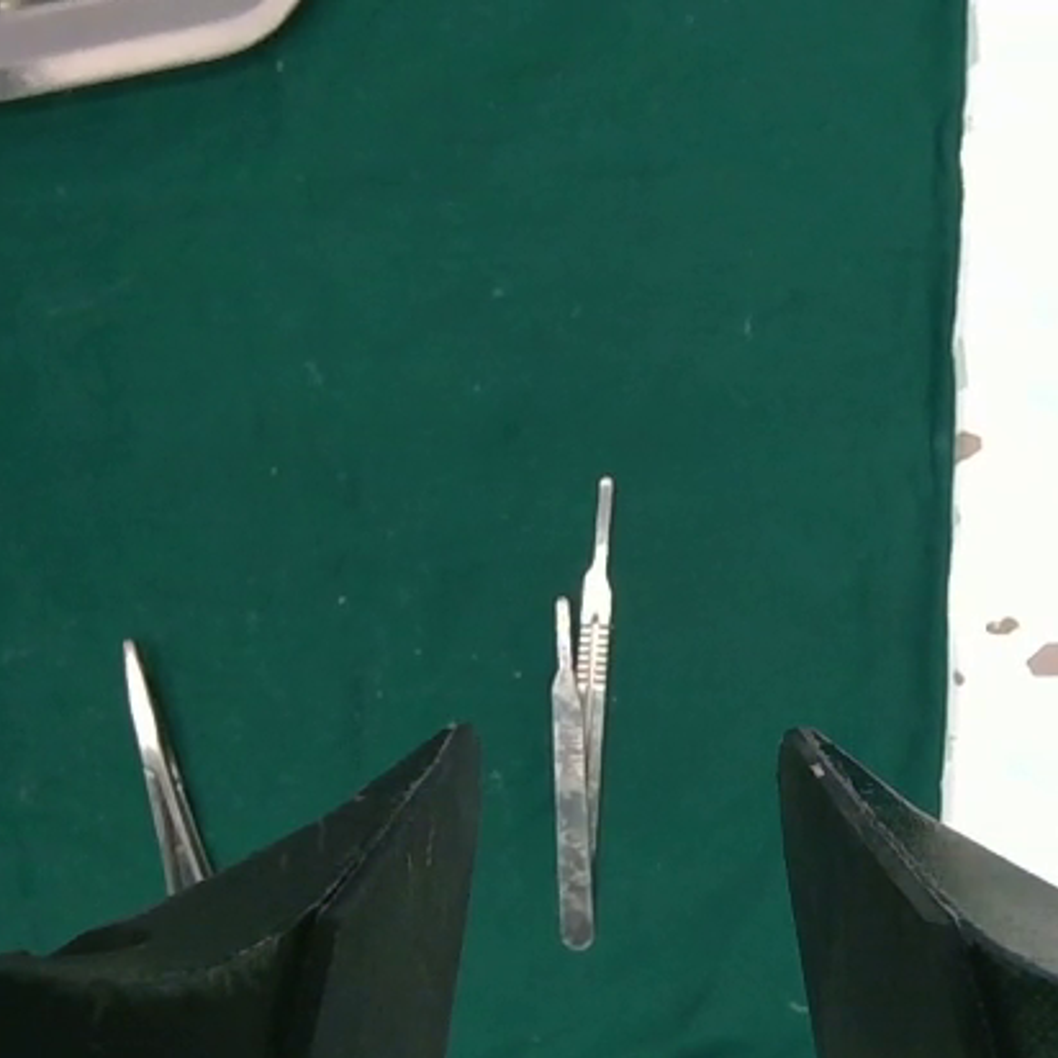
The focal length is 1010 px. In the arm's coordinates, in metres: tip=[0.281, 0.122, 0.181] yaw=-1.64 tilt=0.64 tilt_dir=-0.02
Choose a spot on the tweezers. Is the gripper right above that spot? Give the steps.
Tweezers: pixel (579, 679)
Where the gripper would land: (655, 563)
Offset right in the image ≈ -0.024 m
Offset up in the image ≈ -0.038 m
Image right, in the arm's axes = (cos(yaw), sin(yaw)) = (cos(-1.64), sin(-1.64)) = (-0.069, -0.998)
Image up, in the arm's axes = (-sin(yaw), cos(yaw)) = (0.998, -0.069)
Move = offset right · image right + offset up · image up = -0.024 · (-0.069, -0.998) + (-0.038) · (0.998, -0.069) = (-0.036, 0.027) m
Goal = tip + move = (0.281, 0.122) + (-0.036, 0.027) = (0.245, 0.149) m
Distance to move = √((-0.036)² + 0.027²) = 0.045 m
Lined up (within 0.02 m)? 0.045 ≥ 0.02, so no
